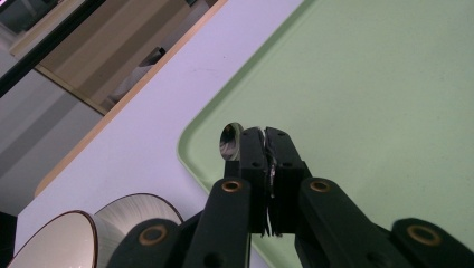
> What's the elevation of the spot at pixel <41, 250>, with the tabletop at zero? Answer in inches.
2.4
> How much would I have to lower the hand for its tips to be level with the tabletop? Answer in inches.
3.0
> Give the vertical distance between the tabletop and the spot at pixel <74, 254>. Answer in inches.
1.9
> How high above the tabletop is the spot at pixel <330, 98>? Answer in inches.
0.0
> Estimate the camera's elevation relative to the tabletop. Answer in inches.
6.4
